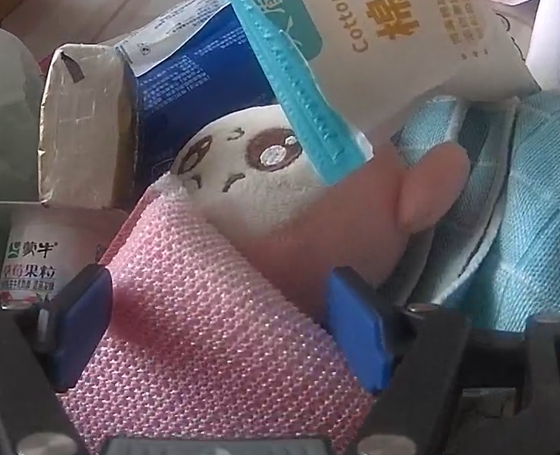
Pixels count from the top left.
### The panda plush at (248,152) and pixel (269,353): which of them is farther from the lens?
the panda plush at (248,152)

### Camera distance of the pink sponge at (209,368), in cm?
about 15.0 centimetres

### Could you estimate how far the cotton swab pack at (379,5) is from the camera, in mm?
about 185 millimetres

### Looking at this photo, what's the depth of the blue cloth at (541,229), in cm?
about 17.1 centimetres

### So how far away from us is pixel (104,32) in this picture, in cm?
about 35.6 centimetres

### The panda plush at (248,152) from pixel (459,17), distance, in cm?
about 9.1 centimetres

